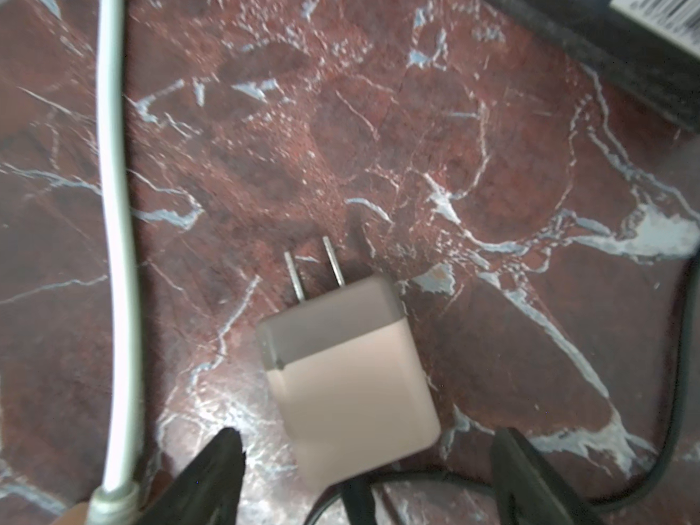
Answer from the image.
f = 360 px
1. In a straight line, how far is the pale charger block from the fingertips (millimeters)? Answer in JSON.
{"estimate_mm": 19}
